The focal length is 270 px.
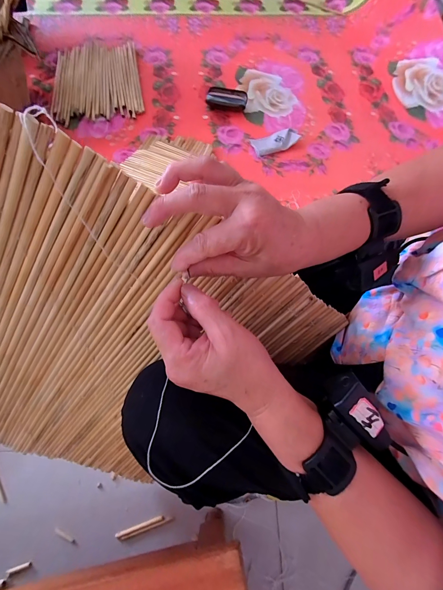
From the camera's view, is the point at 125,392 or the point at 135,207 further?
the point at 125,392

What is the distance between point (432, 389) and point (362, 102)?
1.27 metres

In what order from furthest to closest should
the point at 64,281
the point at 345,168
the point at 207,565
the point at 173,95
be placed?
the point at 173,95 > the point at 345,168 > the point at 207,565 > the point at 64,281

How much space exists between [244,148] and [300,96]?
0.37 meters

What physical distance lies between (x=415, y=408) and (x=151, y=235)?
0.28 meters

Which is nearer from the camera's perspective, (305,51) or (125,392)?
(125,392)

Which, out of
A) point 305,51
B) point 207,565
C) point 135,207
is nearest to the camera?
point 135,207

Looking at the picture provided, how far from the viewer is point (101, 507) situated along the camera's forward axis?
0.55m

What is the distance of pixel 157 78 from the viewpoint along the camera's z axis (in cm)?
108.2

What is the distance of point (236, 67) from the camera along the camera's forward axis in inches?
43.24

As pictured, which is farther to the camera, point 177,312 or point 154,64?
point 154,64

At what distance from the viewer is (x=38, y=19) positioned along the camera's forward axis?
3.999 ft

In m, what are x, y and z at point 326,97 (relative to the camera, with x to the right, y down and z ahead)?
(0.430, -0.810, 1.088)

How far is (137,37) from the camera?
120.8cm

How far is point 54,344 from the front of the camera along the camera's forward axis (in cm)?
31.1

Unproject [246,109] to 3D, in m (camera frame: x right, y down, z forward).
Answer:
(0.094, -0.713, 1.017)

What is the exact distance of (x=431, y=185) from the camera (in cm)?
26.0

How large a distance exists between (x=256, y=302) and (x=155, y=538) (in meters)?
0.56

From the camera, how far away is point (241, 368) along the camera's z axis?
0.662 ft

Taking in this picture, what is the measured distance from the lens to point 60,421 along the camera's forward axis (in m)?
0.42

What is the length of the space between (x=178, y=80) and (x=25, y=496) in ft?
4.66

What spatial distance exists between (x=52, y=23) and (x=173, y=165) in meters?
1.72

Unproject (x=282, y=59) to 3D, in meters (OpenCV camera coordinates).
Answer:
(0.275, -1.053, 1.187)
